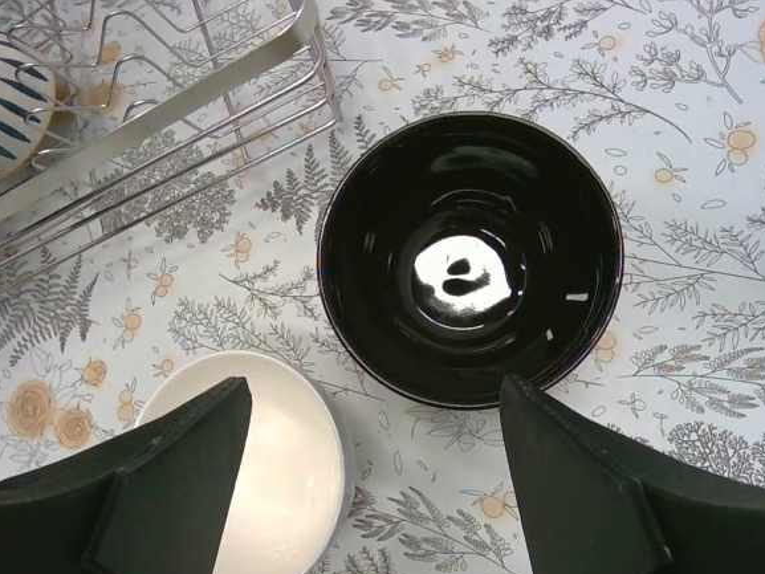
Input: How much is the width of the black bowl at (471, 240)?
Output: 11.1 cm.
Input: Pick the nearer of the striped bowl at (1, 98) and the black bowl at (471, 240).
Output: The black bowl.
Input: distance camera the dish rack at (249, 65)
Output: 23.6 cm.
